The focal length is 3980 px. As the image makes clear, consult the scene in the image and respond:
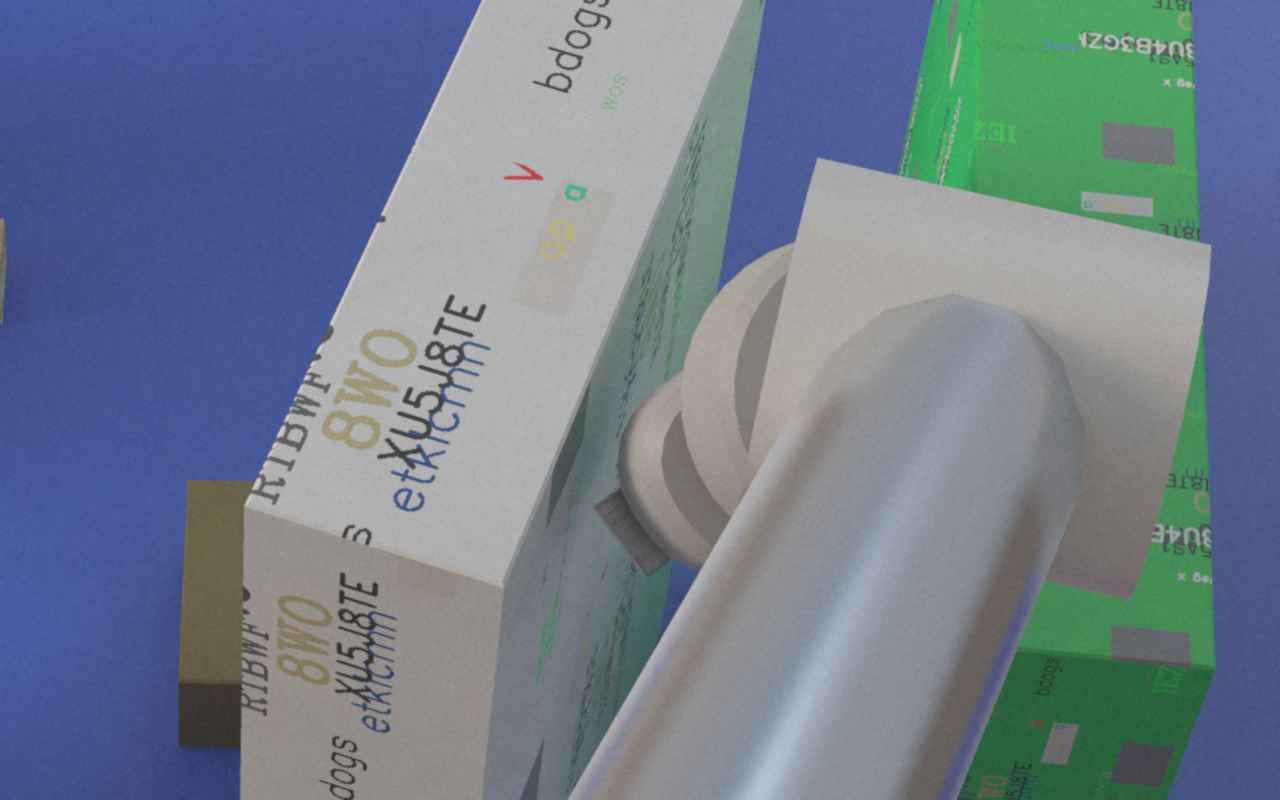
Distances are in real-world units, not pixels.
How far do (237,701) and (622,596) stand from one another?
0.138 m

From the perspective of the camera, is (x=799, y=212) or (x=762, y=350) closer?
(x=762, y=350)

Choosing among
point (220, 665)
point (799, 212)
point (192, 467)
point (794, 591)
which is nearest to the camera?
point (794, 591)

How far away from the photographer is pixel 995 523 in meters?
0.632

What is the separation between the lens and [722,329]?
31.34 inches

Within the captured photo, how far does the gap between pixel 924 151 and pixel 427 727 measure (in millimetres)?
371

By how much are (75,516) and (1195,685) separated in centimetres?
38.1

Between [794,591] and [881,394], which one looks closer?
[794,591]

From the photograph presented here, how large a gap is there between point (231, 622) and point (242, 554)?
0.024m

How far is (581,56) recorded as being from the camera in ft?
3.005

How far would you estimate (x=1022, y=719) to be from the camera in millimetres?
989

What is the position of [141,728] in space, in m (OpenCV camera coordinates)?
(-0.145, 0.095, 1.156)

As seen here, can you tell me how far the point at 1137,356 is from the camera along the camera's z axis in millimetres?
688

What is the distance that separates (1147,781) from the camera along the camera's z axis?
1.008 m

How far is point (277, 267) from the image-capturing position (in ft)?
4.138

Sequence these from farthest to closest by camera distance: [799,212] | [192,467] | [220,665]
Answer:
[799,212] → [192,467] → [220,665]

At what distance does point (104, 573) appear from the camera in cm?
118.7

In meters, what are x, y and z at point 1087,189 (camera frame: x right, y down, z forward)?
(0.118, -0.056, 1.053)

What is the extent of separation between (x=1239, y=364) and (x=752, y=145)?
6.87 inches

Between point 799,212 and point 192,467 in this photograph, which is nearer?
point 192,467

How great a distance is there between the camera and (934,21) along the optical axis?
120.1 cm

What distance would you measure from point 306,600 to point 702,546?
0.087m

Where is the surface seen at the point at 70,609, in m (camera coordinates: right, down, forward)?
(-0.168, 0.062, 1.178)
